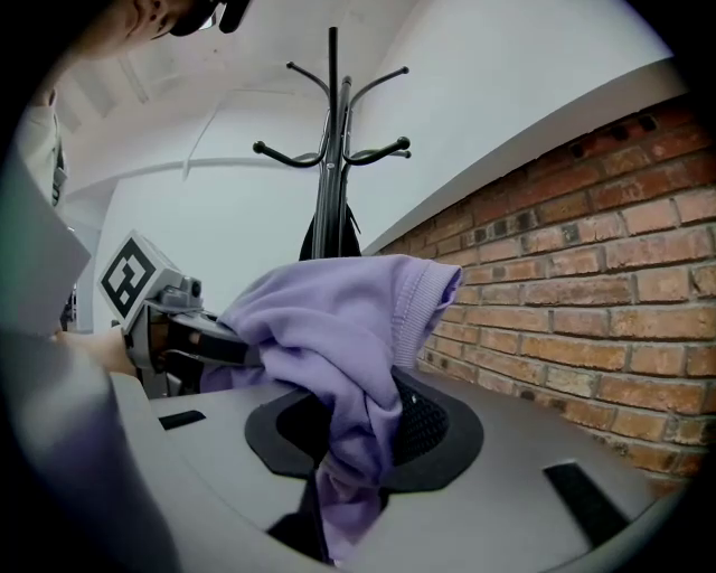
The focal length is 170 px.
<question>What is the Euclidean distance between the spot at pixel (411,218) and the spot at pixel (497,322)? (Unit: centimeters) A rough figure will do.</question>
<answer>44 centimeters.</answer>
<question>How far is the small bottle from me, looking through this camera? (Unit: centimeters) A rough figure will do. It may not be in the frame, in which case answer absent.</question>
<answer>absent</answer>
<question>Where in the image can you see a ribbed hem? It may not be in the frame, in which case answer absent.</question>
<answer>(418,302)</answer>
